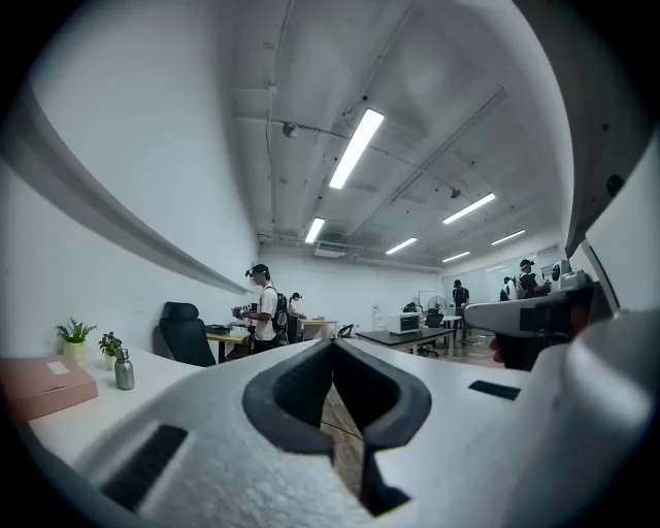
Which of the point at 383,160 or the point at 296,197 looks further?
the point at 296,197

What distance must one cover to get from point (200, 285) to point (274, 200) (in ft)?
7.765

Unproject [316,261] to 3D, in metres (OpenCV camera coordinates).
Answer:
(-0.481, -0.011, 5.395)

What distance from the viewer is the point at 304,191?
3.035 meters

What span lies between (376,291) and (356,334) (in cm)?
383.7

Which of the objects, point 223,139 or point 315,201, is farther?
point 315,201

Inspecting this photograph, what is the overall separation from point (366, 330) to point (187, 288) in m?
5.082

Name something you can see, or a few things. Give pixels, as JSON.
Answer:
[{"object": "counter", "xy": [155, 376]}, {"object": "pink box", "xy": [40, 384]}, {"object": "chair", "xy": [184, 331]}, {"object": "travel cup", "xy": [124, 370]}, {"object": "plants", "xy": [73, 335]}]

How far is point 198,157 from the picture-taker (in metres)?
0.930

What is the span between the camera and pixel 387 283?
583.3 centimetres

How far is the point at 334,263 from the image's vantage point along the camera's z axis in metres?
5.552

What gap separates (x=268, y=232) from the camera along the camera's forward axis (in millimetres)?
4307

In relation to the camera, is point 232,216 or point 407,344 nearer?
point 407,344

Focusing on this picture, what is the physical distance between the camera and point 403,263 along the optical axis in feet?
19.380

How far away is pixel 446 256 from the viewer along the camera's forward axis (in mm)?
6262

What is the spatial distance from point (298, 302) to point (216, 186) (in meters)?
3.954

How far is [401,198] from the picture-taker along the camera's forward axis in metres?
3.414

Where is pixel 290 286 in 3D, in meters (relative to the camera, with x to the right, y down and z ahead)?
(-1.267, 0.784, 4.872)
